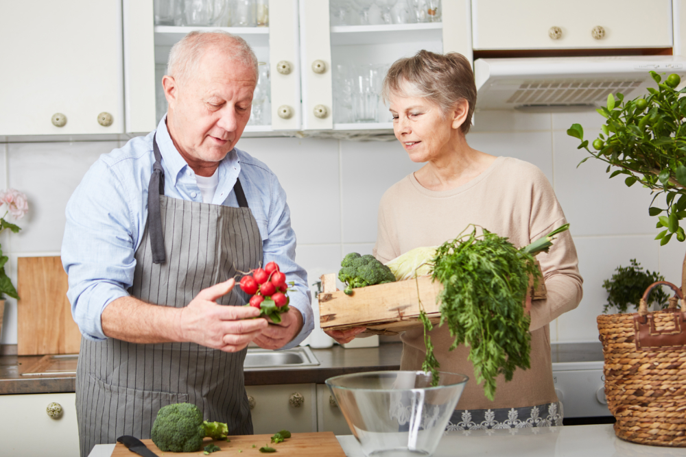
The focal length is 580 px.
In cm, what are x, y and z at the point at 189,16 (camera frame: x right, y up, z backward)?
(-54, 75, -202)

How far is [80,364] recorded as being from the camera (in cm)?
137

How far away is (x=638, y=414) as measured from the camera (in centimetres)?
101

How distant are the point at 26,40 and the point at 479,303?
1807 mm

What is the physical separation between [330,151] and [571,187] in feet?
3.30

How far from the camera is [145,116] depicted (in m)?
1.96

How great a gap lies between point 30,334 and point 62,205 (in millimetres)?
507

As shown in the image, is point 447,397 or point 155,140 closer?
point 447,397

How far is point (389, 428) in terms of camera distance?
3.01 feet

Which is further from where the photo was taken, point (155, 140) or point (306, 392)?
point (306, 392)

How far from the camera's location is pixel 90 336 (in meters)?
1.16

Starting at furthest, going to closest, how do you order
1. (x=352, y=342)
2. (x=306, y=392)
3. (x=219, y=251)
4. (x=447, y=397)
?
(x=352, y=342) > (x=306, y=392) > (x=219, y=251) > (x=447, y=397)

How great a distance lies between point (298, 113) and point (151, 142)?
2.40 feet

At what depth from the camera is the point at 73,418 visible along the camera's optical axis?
5.79 ft

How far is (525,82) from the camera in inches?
78.0

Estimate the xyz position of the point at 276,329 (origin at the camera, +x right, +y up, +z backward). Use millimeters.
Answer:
(-135, -203, -1163)

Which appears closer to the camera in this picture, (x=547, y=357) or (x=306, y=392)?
(x=547, y=357)

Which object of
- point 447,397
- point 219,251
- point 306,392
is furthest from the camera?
point 306,392

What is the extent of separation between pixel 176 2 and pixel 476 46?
1057mm

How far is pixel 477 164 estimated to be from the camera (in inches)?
60.0

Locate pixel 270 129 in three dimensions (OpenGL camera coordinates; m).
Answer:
(-0.25, 0.35, -2.02)

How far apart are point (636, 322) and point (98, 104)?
5.70 feet

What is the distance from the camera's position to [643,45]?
2.03 meters
